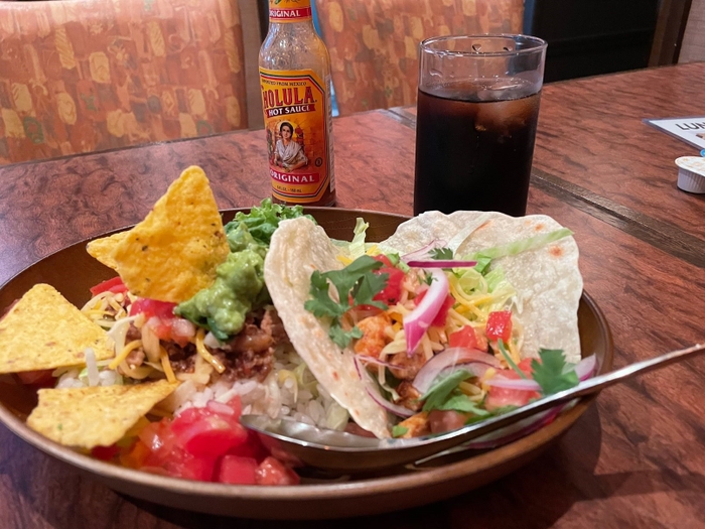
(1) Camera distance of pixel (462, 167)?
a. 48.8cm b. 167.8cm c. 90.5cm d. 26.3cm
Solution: a.
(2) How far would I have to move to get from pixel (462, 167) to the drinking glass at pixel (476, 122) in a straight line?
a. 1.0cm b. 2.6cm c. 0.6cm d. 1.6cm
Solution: b.
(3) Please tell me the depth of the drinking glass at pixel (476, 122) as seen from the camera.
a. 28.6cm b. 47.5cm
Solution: b.
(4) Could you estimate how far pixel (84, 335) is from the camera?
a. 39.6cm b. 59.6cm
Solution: a.
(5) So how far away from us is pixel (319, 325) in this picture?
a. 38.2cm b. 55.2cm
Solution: a.
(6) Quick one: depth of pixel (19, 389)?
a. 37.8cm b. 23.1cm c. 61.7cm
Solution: a.
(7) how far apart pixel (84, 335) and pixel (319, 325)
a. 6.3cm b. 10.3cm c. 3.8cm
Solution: b.
